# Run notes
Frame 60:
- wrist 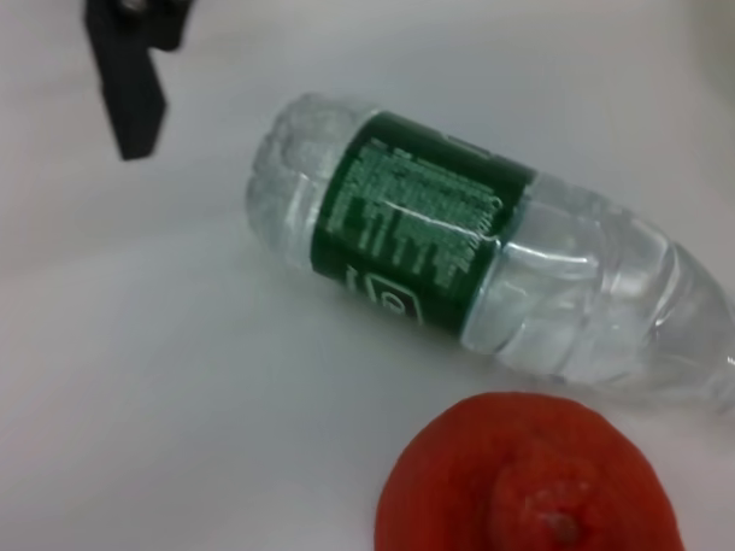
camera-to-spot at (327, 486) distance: 24 centimetres
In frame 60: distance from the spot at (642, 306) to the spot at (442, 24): 17 centimetres
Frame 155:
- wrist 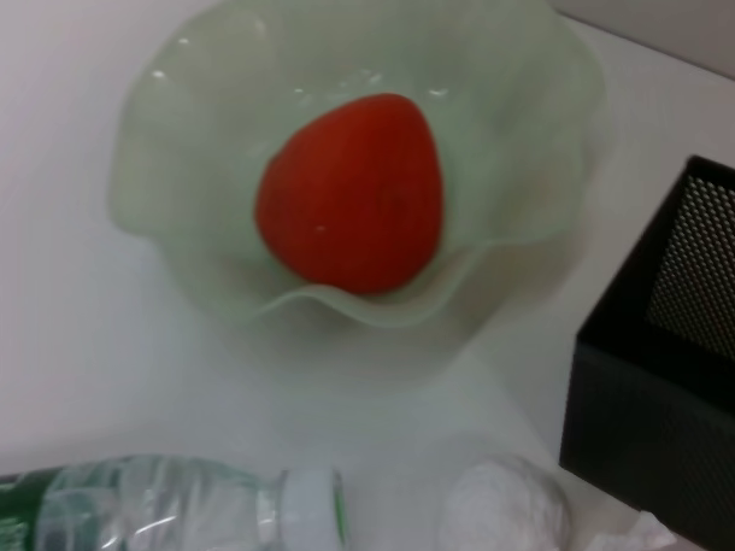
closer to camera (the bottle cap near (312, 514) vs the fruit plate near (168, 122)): The bottle cap
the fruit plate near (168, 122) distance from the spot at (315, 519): 21 centimetres
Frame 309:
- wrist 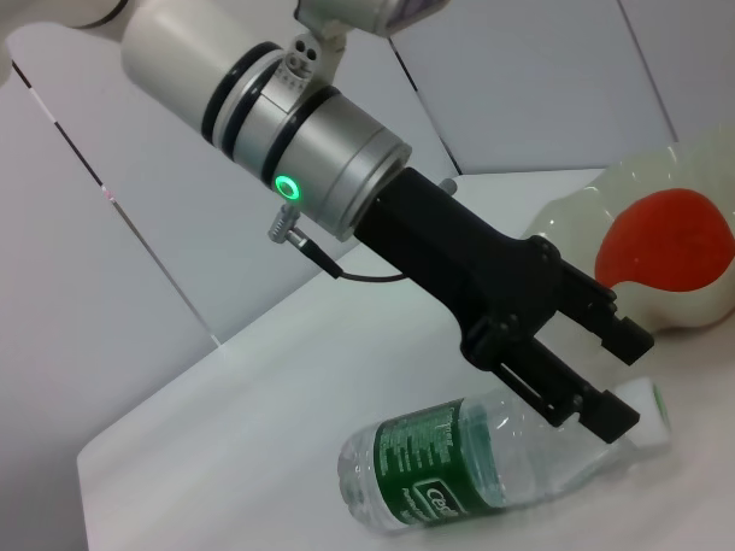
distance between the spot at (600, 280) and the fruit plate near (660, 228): 5 centimetres
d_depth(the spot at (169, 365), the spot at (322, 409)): 28 centimetres
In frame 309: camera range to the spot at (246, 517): 53 centimetres
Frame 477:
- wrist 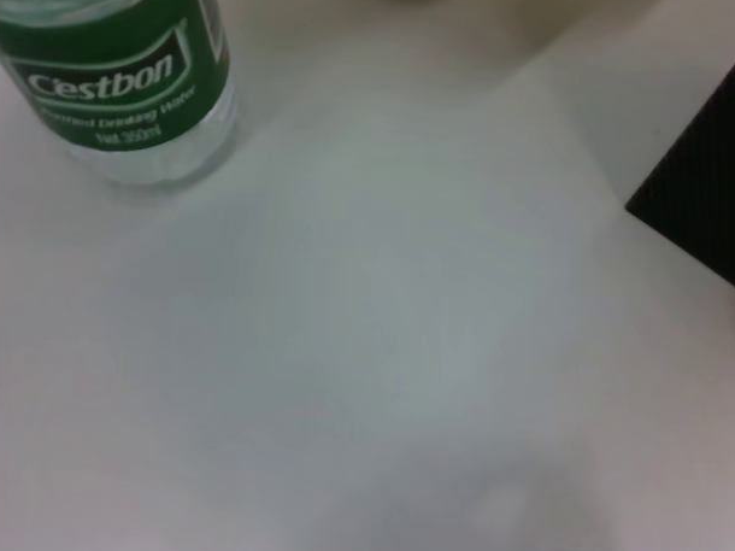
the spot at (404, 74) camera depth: 25 centimetres
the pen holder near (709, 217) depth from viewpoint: 21 centimetres
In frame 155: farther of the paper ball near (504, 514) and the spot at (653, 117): The spot at (653, 117)
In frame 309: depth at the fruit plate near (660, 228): 43 centimetres
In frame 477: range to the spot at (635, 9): 27 centimetres
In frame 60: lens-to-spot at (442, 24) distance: 32 centimetres
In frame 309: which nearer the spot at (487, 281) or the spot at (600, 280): The spot at (487, 281)
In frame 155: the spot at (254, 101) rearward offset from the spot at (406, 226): 9 centimetres
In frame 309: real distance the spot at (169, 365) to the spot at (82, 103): 32 centimetres
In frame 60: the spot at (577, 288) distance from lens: 21 centimetres
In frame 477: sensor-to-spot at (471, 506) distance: 20 centimetres
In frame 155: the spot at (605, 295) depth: 19 centimetres
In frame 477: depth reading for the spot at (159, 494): 20 centimetres
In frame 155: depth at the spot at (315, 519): 25 centimetres
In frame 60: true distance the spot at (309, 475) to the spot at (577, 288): 11 centimetres
